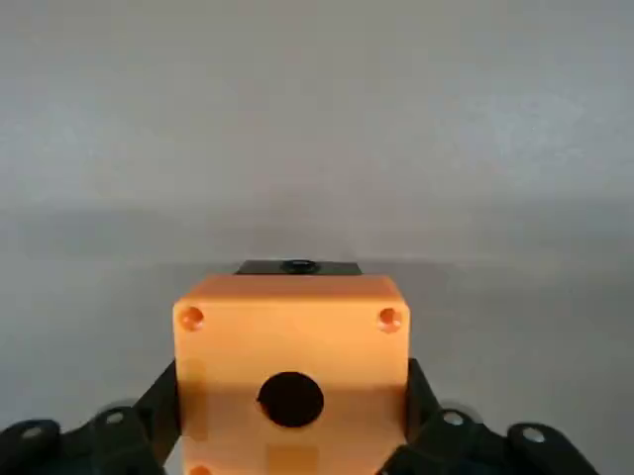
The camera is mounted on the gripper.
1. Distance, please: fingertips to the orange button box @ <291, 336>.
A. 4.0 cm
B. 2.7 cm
A
